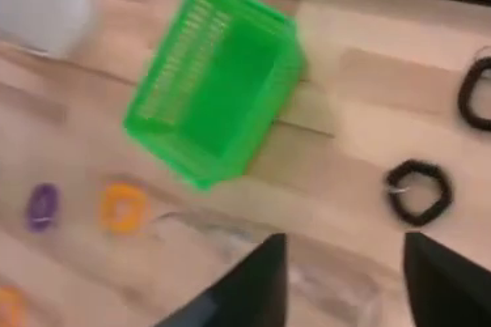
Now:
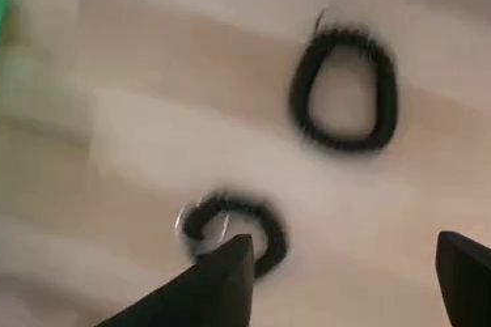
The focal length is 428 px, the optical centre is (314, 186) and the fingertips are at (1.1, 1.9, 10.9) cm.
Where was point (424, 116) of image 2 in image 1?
out of view
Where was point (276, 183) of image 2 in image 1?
[447, 155]
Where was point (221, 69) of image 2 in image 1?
[416, 89]
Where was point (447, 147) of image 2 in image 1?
out of view
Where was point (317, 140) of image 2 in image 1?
[475, 126]
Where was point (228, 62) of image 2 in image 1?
[420, 84]
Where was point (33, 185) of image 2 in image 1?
[296, 163]
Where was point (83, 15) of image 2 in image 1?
[342, 65]
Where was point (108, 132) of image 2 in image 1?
[347, 128]
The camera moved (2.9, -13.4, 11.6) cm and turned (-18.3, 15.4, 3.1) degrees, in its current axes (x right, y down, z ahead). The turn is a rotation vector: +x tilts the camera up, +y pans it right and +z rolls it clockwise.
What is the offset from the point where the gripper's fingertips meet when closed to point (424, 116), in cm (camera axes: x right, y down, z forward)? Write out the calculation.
Same point in image 1: out of view, so can't triangulate
Depth ~ 19.4 cm
Right of the camera = (x - centre x) * depth / focal length = (424 - 314) * 19.4 / 428 = 5.0 cm
Down from the camera = (y - centre y) * depth / focal length = (116 - 186) * 19.4 / 428 = -3.2 cm
Offset = (right, down, depth) - fingertips = (5.0, -3.2, 19.4) - (1.1, 1.9, 10.9) = (3.9, -5.1, 8.5) cm
Between the fingers? no
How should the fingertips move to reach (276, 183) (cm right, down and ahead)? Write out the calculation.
Same point in image 1: (447, 155)
Lens distortion: small
Without the rotation = (447, 155) rotated by (18.3, -15.4, -3.1) degrees = (327, 9)
Parallax in y = 9 - 183 = -174 px
Pixels from centre = 9 - 186 = -177 px
Depth = (focal length * move down - pixels from centre * move ahead) / parallax = (428 * (-13.4) - (-177) * 11.6) / (-174) = (-5735.2 - (-2053.2)) / (-174) = -3682 / (-174) = 21.2 cm
Right of the camera = (x - centre x) * depth / focal length = (276 - 314) * 21.2 / 428 = -1.9 cm
Down from the camera = (y - centre y) * depth / focal length = (183 - 186) * 21.2 / 428 = -0.1 cm
Offset = (right, down, depth) - fingertips = (-1.9, -0.1, 21.2) - (1.1, 1.9, 10.9) = (-3.0, -2.0, 10.3) cm
Between the fingers? no
